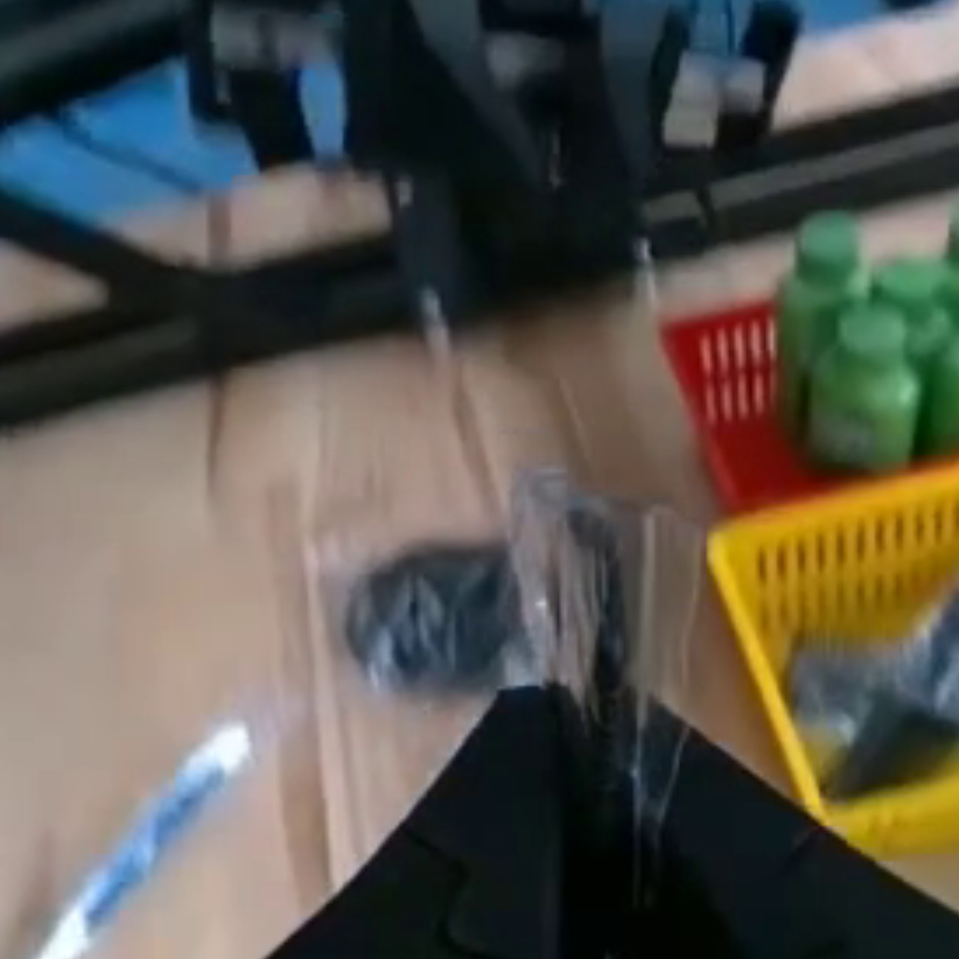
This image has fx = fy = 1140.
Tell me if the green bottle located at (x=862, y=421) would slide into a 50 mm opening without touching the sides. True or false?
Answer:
true
